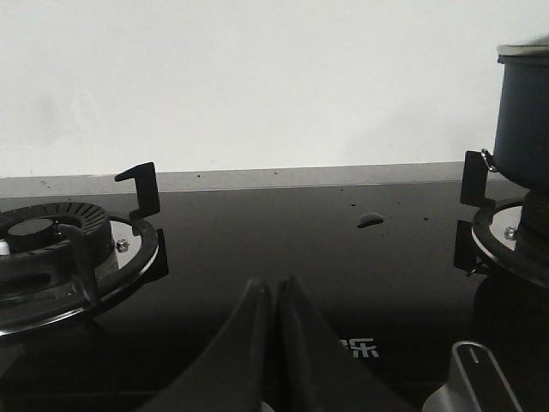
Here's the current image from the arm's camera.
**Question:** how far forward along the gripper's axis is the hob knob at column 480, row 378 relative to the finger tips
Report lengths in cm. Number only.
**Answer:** 2.5

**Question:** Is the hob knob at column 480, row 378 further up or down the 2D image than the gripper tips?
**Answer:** down

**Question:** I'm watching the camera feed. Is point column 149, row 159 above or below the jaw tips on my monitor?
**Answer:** above

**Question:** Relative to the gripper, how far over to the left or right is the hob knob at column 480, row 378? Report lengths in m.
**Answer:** 0.077 to the right

